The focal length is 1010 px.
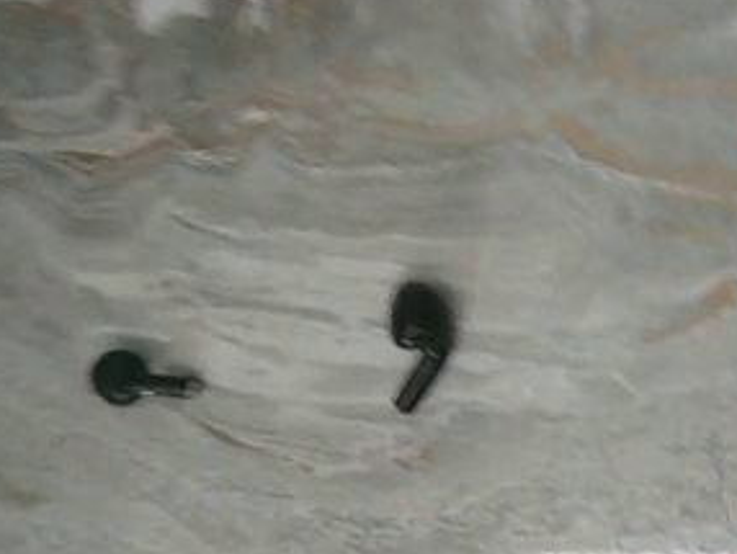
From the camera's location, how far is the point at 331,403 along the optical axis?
0.846 ft

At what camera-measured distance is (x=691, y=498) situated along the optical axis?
209 millimetres

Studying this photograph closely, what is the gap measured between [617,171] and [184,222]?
0.119 m

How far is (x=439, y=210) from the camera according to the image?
0.755 feet

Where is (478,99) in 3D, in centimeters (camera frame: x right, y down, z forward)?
(2.4, -3.8, 22.0)

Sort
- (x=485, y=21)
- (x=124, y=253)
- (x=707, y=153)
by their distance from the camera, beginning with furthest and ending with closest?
(x=124, y=253) > (x=485, y=21) > (x=707, y=153)

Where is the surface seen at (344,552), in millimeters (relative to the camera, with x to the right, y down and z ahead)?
(-6, 74, 266)

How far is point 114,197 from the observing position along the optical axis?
11.17 inches

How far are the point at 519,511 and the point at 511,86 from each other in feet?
0.319

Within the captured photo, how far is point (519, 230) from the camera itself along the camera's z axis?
22.0 cm

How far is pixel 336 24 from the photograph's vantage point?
23.6 cm

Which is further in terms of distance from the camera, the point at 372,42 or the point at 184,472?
the point at 184,472

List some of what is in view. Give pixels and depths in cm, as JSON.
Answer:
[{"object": "earbuds", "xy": [421, 333], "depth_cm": 22.9}]

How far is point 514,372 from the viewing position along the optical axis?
0.746 feet

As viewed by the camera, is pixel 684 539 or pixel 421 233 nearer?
pixel 684 539

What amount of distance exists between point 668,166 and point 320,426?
0.113 meters

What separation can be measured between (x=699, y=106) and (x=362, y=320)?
0.096m

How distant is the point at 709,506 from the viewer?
20.7 centimetres
